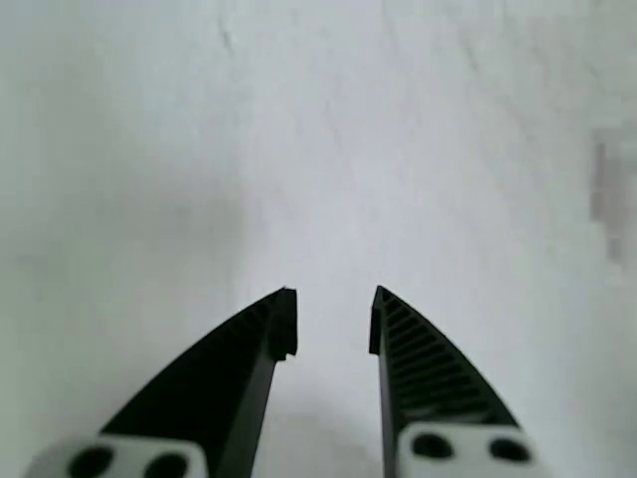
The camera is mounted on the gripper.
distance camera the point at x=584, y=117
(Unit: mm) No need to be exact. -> 199
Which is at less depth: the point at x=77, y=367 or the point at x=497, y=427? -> point at x=497, y=427
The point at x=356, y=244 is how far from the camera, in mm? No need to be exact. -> 211
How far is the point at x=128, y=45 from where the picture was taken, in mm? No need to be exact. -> 217
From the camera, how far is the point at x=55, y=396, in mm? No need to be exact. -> 228
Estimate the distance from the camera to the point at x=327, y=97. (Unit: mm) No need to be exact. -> 210
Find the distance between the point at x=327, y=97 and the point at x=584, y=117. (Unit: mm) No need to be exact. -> 113
